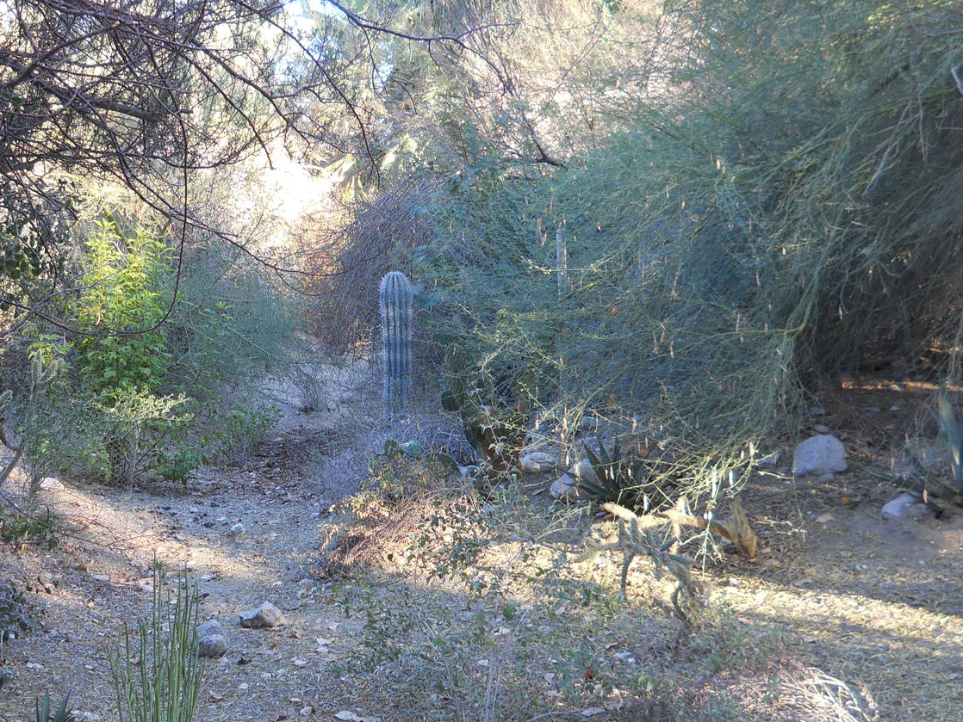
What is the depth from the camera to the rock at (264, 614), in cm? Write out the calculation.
Edges: (240, 621), (281, 612)
Actual size across the line of sight ≈ 20.4 cm
Size in pixels = sqrt((281 - 240)^2 + (621 - 612)^2) = 42 px
Focal length ≈ 1470 px
Depth = focal length * actual size / size in pixels = 1470 * 20.4 / 42 = 714.0 cm
